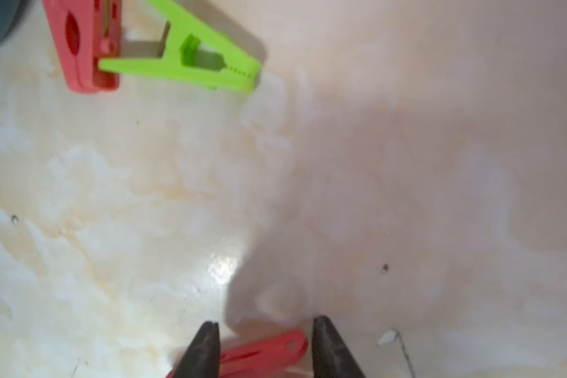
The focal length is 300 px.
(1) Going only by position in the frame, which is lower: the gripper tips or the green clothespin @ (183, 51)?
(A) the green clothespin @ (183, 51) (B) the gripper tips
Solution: (B)
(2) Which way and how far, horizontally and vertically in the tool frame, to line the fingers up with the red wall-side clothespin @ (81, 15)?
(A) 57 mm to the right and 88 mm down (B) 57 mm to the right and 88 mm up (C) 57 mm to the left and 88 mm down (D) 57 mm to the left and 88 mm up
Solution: (D)
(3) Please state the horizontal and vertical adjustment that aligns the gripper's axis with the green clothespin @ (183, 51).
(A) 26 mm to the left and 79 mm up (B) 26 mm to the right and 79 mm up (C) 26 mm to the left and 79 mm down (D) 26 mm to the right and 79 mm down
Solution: (A)
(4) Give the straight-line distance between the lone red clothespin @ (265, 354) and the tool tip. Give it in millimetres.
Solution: 5 mm
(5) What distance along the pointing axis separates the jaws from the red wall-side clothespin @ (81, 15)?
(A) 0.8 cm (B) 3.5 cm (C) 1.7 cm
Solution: (B)
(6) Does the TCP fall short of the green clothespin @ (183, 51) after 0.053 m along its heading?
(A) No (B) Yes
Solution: (A)
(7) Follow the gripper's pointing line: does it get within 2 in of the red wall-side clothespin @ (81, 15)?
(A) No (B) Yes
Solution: (A)
